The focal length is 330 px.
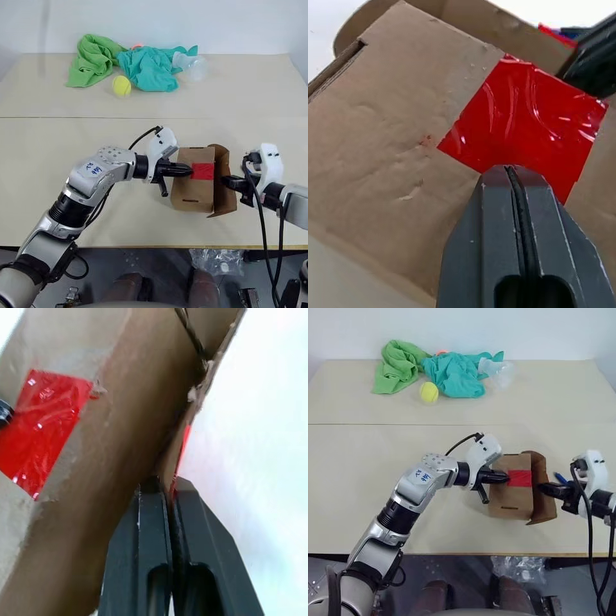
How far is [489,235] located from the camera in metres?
0.06

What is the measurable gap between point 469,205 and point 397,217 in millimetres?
32

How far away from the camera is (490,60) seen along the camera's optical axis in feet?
0.41

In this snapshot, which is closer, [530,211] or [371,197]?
[530,211]

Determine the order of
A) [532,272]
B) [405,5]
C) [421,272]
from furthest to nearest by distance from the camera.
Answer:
1. [405,5]
2. [421,272]
3. [532,272]

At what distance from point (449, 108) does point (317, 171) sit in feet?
0.15

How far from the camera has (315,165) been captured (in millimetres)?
98

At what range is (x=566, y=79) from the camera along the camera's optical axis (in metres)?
0.15

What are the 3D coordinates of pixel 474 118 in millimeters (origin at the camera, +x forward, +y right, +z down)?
(113, 4, -12)

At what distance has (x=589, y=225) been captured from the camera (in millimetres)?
107

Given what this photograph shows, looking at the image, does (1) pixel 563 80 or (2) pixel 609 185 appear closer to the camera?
(2) pixel 609 185

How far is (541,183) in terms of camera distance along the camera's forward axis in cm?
7.7

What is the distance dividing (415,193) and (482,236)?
0.04 meters

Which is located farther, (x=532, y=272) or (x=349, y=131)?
(x=349, y=131)

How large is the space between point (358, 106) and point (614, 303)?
95mm

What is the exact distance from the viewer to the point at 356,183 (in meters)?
0.10

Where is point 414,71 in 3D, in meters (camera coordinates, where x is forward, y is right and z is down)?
(0.120, -0.017, -0.030)

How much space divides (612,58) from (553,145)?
6.2 cm

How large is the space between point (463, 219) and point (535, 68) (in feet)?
0.26

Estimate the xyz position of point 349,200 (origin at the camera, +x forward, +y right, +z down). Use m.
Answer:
(0.097, -0.033, 0.013)

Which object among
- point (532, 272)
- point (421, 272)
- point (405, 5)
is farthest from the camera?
point (405, 5)

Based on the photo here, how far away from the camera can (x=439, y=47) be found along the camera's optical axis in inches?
5.00

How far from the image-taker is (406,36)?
130 mm
